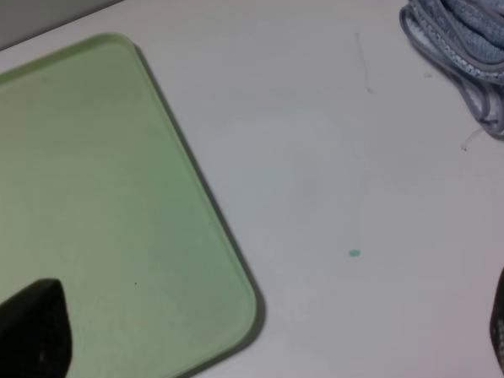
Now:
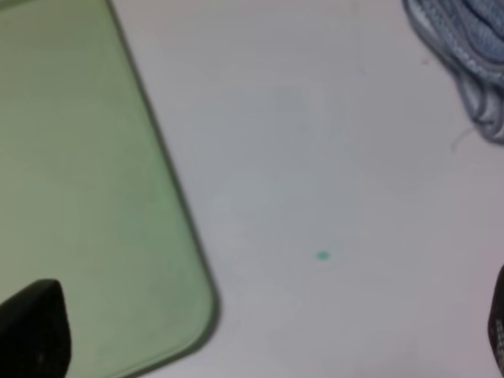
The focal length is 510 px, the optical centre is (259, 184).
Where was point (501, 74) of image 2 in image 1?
[497, 73]
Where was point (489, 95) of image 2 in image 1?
[490, 96]
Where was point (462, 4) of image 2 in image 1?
[455, 19]
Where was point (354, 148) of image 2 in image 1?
[371, 157]
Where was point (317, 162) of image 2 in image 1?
[338, 172]
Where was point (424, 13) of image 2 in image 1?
[422, 32]
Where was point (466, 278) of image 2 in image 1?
[490, 264]
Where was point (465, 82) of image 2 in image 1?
[467, 88]
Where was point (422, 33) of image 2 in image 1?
[423, 50]
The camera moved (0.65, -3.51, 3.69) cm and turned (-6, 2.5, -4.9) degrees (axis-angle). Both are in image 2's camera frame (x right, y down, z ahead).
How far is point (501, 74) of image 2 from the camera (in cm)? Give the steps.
In image 1: (497, 73)
Lens distortion: small
Corrected for the turn = (497, 73) rotated by (6, -2.5, 4.9) degrees = (487, 39)
Disparity in y = 39 - 74 = -35 px
Pixels from centre = 39 - 184 = -145 px
Depth = (focal length * move down - pixels from centre * move ahead) / disparity = (510 * (-3.51) - (-145) * 3.69) / (-35) = (-1790.1 - (-535.05)) / (-35) = -1255.05 / (-35) = 35.9 cm
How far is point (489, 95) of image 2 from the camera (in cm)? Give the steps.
In image 1: (490, 96)
Lens distortion: small
Corrected for the turn = (490, 96) rotated by (6, -2.5, 4.9) degrees = (477, 61)
Disparity in y = 61 - 95 = -34 px
Pixels from centre = 61 - 184 = -123 px
Depth = (focal length * move down - pixels from centre * move ahead) / disparity = (510 * (-3.51) - (-123) * 3.69) / (-34) = (-1790.1 - (-453.87)) / (-34) = -1336.23 / (-34) = 39.3 cm
